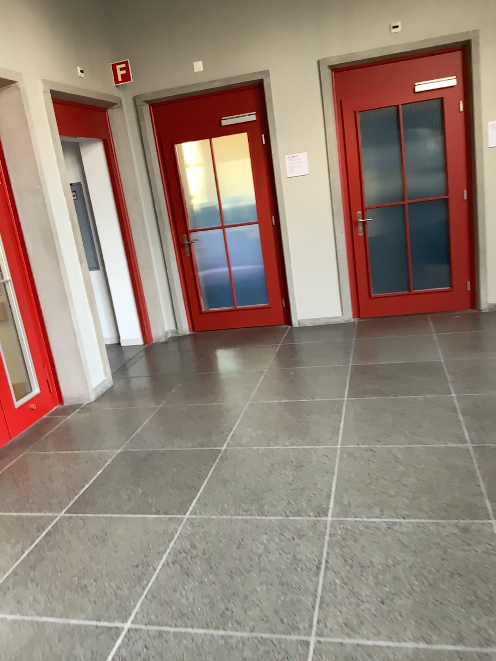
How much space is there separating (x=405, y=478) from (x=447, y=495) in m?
0.23

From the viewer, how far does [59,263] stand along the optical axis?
4.20m

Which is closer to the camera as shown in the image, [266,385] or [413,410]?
[413,410]

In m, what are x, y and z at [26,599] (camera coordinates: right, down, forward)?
(-0.91, 1.11, 2.26)

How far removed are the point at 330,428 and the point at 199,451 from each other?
31.9 inches

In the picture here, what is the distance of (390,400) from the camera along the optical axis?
12.0 feet

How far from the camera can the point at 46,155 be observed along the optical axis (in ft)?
13.3

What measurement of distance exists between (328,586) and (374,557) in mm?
240

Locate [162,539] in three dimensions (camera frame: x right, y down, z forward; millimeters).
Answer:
(-391, 957, 2500)

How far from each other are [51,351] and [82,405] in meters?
0.49

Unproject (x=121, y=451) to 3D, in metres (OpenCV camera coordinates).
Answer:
(-0.80, 0.77, 3.44)

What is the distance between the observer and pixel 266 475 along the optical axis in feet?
9.63

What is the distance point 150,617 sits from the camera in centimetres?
206

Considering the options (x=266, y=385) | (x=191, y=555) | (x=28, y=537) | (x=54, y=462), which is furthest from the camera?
(x=266, y=385)

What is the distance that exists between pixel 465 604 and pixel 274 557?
2.43 ft

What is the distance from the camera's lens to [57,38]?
4371mm

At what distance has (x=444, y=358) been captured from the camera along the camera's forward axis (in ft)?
13.9

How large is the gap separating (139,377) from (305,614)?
10.2 feet

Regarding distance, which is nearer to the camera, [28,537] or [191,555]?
[191,555]

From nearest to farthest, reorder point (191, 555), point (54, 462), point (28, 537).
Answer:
1. point (191, 555)
2. point (28, 537)
3. point (54, 462)

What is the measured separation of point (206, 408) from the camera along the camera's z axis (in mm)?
3955

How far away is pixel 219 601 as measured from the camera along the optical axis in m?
2.08
